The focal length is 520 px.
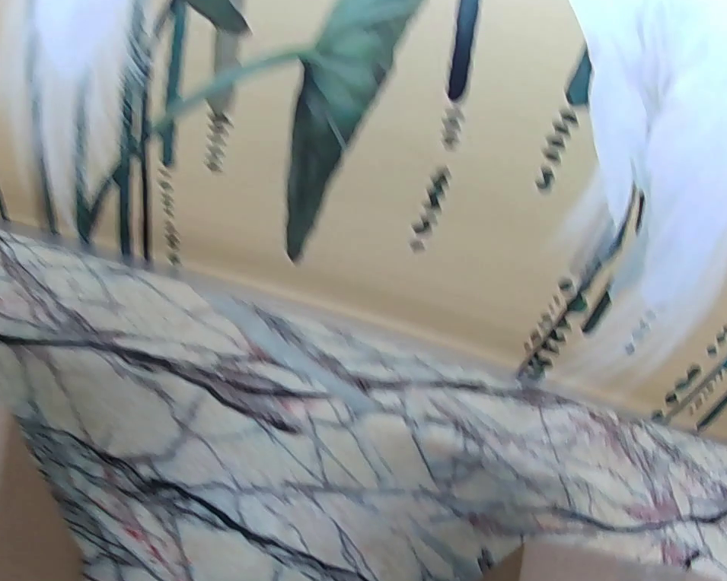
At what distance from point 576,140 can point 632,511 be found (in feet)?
1.090

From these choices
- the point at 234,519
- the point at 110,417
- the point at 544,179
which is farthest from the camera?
the point at 544,179

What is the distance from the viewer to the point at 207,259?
493 millimetres

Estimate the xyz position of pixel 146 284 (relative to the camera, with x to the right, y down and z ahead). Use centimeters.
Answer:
(-20.2, -0.8, 45.1)

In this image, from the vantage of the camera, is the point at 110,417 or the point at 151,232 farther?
the point at 151,232

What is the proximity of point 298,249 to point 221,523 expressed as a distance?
0.256 m

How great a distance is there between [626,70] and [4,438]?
44.6 centimetres

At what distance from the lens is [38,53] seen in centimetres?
36.7

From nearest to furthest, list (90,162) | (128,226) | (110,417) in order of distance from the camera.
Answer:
1. (110,417)
2. (90,162)
3. (128,226)

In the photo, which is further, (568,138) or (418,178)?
(418,178)

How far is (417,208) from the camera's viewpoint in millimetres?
429

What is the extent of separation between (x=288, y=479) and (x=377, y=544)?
0.079 meters

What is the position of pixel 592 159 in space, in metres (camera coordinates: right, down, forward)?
(0.191, -0.109, 0.376)

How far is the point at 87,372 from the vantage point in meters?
0.359

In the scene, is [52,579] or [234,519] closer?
[52,579]

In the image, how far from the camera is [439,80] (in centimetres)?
36.1

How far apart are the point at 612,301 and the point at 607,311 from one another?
0.47 inches

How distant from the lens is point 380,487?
357mm

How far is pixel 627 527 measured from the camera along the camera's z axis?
1.244 feet

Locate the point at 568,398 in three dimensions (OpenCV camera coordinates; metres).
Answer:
(0.216, 0.106, 0.488)

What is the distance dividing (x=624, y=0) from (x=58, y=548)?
50.8 cm

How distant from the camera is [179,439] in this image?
13.42 inches

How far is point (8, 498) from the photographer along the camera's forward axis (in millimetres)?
141
